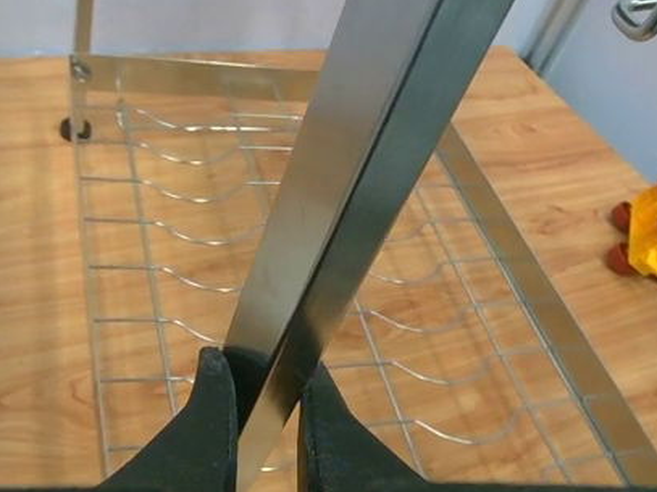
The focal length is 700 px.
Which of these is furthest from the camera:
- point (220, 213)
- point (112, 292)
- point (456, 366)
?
point (220, 213)

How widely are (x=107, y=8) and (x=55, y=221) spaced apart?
22.1cm

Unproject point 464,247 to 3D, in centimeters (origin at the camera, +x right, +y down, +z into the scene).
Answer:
(10.7, 0.2, 56.8)

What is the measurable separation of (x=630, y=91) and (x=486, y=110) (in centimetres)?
17.7

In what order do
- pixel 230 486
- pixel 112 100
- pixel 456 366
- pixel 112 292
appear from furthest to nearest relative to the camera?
1. pixel 112 100
2. pixel 456 366
3. pixel 112 292
4. pixel 230 486

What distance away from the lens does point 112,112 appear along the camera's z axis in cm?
55.8

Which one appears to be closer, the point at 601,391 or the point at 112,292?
the point at 112,292

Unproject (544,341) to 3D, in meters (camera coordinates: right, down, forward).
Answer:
(0.157, 0.070, 0.518)

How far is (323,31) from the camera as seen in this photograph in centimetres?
71.6

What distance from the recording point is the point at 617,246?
1.963 ft

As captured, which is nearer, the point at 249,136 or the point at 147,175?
the point at 147,175

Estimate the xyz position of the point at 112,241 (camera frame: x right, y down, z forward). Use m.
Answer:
(-0.148, -0.003, 0.467)

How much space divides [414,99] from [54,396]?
1.140 feet

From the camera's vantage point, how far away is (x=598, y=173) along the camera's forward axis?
70.9 centimetres

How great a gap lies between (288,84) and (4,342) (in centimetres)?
35.7

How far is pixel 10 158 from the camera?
0.493 metres

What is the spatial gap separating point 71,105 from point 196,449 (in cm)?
50.9

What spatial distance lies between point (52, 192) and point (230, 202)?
12.8 centimetres

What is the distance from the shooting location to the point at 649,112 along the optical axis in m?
0.772

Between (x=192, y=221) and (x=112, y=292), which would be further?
(x=192, y=221)

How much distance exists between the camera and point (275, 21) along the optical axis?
67.9cm

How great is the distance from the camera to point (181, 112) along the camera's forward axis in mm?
587

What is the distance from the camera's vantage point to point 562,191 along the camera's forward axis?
66.9 cm
